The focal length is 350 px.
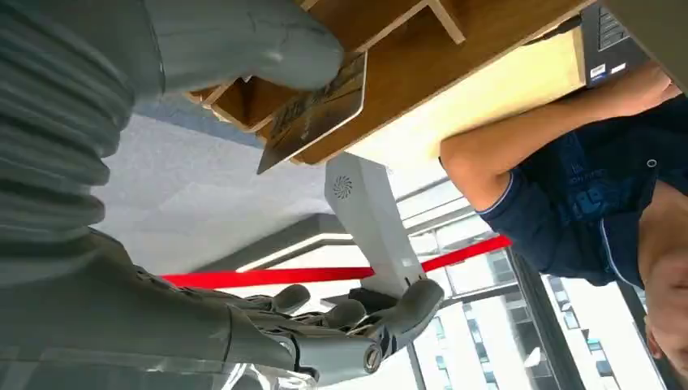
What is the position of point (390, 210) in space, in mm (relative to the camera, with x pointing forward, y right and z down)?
(1377, 180, 48)

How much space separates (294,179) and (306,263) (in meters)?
1.26

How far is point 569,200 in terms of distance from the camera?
24.36 inches

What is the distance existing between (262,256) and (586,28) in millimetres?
3199

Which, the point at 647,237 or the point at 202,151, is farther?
the point at 202,151

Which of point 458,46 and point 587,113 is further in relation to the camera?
point 587,113

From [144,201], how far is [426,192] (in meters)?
2.35

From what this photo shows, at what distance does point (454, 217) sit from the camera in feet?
11.96

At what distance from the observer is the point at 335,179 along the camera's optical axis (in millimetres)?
1421

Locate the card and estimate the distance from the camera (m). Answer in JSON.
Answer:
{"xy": [313, 113], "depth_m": 0.142}

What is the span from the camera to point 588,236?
61.0 centimetres

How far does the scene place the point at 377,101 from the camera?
6.54 inches

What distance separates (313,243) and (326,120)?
3.15 meters

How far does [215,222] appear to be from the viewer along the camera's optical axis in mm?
2676

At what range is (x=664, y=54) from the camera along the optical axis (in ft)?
0.64

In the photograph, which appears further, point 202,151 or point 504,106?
point 202,151

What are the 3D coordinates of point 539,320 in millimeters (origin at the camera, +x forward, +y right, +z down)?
(2636, 1478, 929)

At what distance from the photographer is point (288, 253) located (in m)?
3.23
